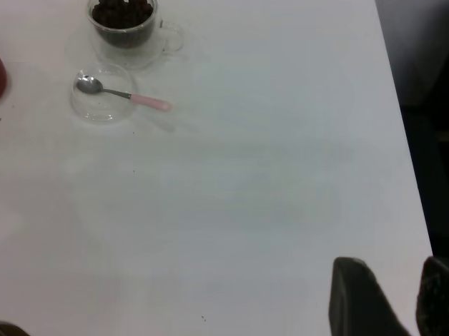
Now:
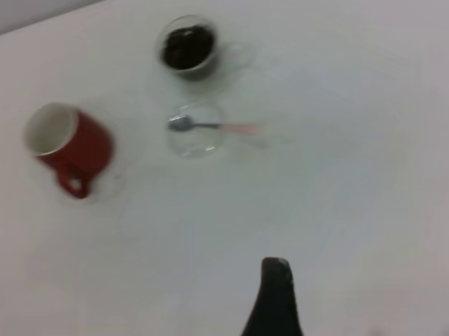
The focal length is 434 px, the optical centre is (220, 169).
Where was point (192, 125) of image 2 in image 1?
[101, 90]
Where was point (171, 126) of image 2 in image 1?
[77, 85]
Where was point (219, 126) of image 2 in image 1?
[129, 96]
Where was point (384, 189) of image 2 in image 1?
[271, 195]
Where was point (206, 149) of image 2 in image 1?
[109, 117]
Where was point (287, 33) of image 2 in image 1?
[218, 38]
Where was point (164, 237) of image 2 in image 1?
[36, 192]
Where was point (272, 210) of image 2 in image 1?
[160, 191]
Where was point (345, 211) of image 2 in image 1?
[231, 207]
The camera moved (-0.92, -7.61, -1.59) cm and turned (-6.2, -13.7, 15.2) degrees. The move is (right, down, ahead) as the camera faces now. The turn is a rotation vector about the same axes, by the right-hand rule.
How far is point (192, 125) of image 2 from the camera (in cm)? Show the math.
In image 1: (101, 90)
Lens distortion: small
Without the rotation = (101, 90) rotated by (6.2, 13.7, -15.2) degrees = (183, 65)
Parallax in y = 65 - 125 = -60 px
Pixels from centre = 65 - 169 = -104 px
Depth = (focal length * move down - pixels from centre * move ahead) / parallax = (434 * (-7.61) - (-104) * (-1.59)) / (-60) = (-3302.74 - 165.36) / (-60) = -3468.1 / (-60) = 57.8 cm
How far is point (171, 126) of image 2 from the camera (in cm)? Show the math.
In image 1: (77, 85)
Lens distortion: small
Without the rotation = (77, 85) rotated by (6.2, 13.7, -15.2) degrees = (160, 68)
Parallax in y = 68 - 126 = -58 px
Pixels from centre = 68 - 169 = -101 px
Depth = (focal length * move down - pixels from centre * move ahead) / parallax = (434 * (-7.61) - (-101) * (-1.59)) / (-58) = (-3302.74 - 160.59) / (-58) = -3463.33 / (-58) = 59.7 cm
